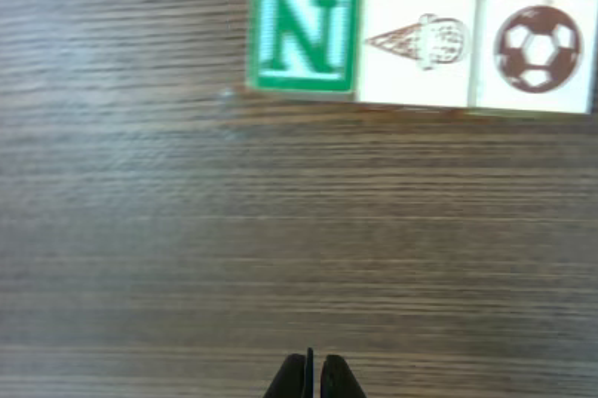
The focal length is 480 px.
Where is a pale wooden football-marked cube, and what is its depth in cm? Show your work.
Pixel: (539, 24)
Opposite edges: (475, 50), (597, 54)
Apparent span = sqrt((597 - 475)^2 + (54 - 50)^2) = 122 px
Real span ≈ 3.0 cm
Distance from the camera = focal length * real span / apparent span = 480 * 3.0 / 122 = 11.8 cm
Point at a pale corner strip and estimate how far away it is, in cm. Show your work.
Pixel: (487, 52)
Opposite edges: (249, 38), (597, 55)
Apparent span = sqrt((597 - 249)^2 + (55 - 38)^2) = 348 px
Real span ≈ 9.0 cm
Distance from the camera = focal length * real span / apparent span = 480 * 9.0 / 348 = 12.4 cm
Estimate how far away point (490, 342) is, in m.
0.16
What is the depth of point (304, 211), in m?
0.17
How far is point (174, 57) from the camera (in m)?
0.17
